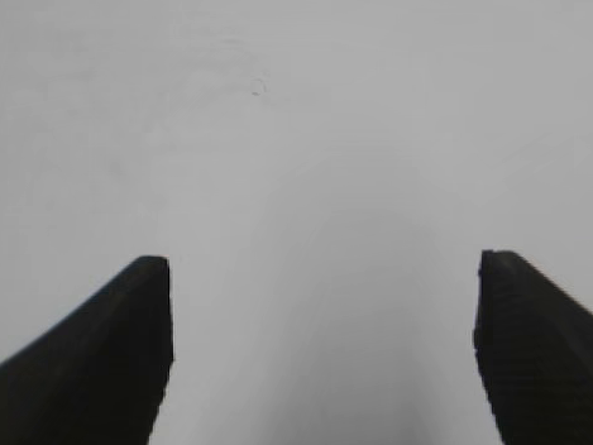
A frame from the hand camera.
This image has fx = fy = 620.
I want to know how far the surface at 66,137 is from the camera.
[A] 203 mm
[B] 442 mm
[B] 442 mm
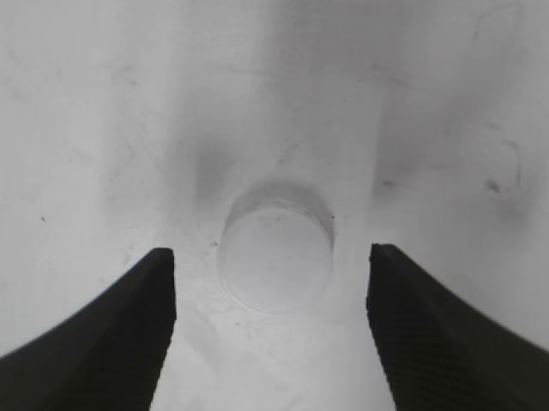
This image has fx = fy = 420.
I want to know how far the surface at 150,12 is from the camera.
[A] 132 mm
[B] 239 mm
[A] 132 mm
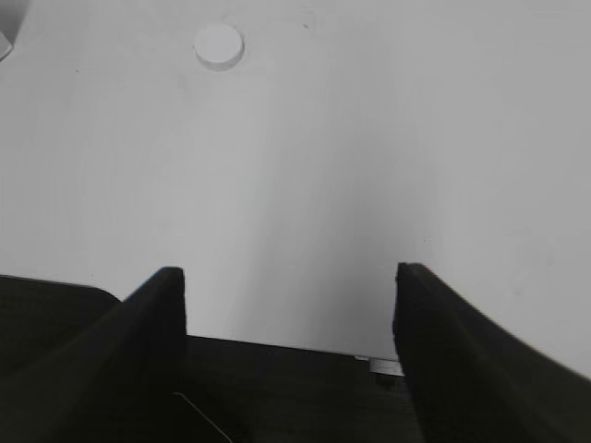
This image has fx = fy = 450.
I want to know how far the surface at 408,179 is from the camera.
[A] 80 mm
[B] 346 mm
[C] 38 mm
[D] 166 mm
[B] 346 mm
